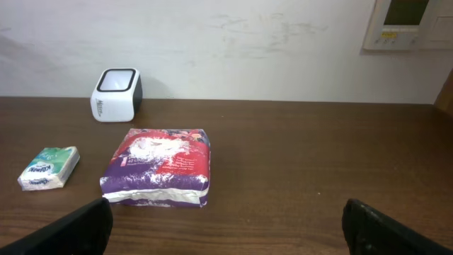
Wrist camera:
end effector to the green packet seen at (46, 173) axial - 192 mm.
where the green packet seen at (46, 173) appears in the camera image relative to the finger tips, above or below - Above.
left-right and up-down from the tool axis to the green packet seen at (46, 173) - Left: 254 mm; down: 124 mm.
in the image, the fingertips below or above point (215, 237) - Above.
